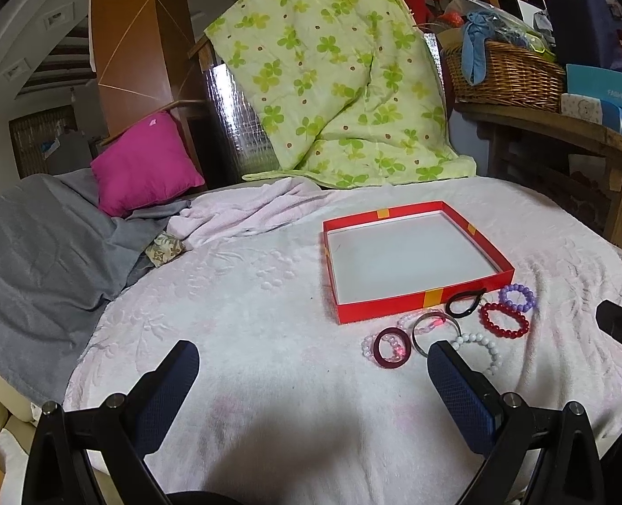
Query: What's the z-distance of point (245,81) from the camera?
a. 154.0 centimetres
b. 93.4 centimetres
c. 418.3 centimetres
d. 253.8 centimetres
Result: b
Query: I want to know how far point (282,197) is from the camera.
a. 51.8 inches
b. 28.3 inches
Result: b
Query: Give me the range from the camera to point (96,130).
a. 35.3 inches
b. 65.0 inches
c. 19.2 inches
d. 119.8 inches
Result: d
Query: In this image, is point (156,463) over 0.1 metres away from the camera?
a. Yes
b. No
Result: a
